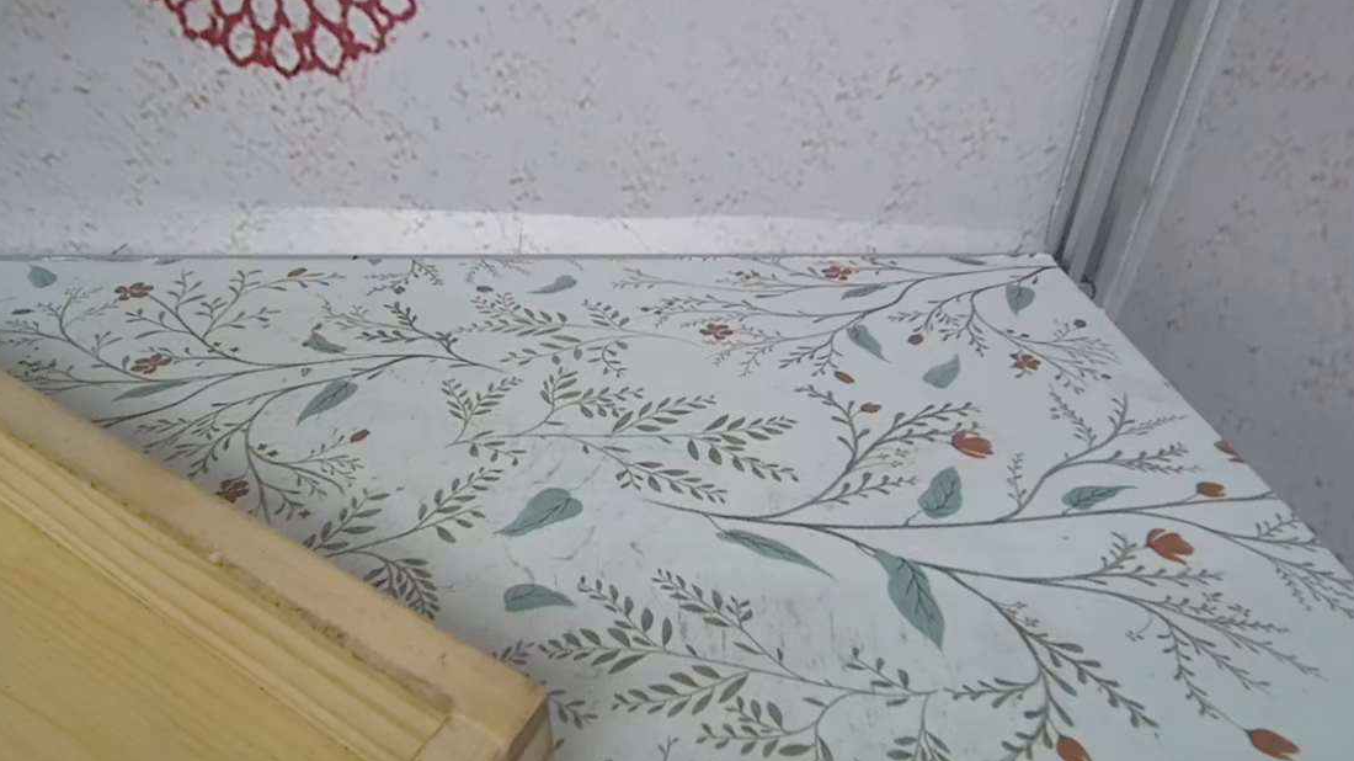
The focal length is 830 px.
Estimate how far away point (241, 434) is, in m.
0.33
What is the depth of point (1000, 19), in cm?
45.2
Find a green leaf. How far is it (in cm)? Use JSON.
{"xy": [761, 544], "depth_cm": 28.7}
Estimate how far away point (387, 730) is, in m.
0.20
